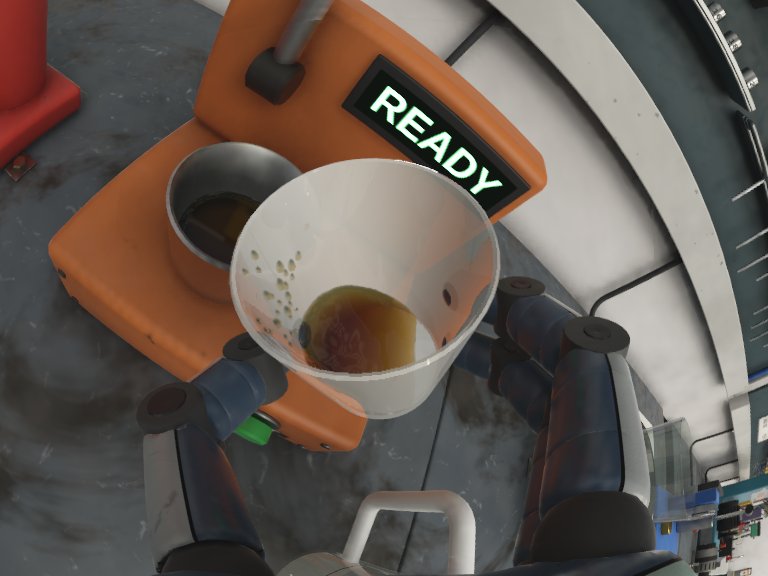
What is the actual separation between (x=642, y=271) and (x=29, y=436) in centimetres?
85.1

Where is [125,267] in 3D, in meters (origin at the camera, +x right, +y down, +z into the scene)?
(-0.138, -0.011, 0.148)

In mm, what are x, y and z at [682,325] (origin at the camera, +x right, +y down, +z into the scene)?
(702, 88, 593)

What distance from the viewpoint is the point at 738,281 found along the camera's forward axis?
1.436 feet

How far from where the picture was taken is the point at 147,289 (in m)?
0.152

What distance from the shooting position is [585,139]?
0.414 metres

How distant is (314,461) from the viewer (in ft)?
0.763

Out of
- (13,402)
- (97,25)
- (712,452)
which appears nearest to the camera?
(13,402)

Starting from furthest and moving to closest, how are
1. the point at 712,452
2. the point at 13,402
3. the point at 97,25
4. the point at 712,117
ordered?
the point at 712,452 → the point at 712,117 → the point at 97,25 → the point at 13,402

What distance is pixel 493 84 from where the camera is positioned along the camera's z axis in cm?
40.4

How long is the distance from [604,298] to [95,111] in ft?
2.749

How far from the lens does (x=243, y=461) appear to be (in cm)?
20.4

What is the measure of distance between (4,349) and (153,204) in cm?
15.4

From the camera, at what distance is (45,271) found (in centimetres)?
16.3

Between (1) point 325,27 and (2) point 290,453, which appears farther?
(2) point 290,453

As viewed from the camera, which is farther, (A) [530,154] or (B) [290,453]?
(B) [290,453]

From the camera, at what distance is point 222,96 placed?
187 millimetres

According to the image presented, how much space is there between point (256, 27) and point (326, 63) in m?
0.050

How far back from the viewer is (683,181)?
348mm

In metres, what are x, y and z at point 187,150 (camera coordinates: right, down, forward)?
(-0.134, -0.094, 0.196)

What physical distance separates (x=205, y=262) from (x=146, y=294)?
0.183 feet

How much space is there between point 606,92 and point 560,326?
1.362 feet

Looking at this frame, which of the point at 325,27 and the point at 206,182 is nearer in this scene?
the point at 325,27
